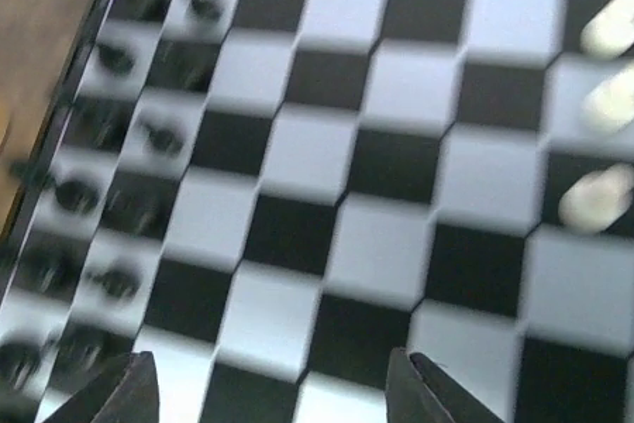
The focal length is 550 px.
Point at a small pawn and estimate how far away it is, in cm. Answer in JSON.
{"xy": [595, 202], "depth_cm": 16.7}
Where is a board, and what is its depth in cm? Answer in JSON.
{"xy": [385, 144], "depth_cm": 20.2}
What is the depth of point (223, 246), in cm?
20.7
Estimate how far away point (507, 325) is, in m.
0.172
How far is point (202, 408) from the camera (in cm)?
19.0
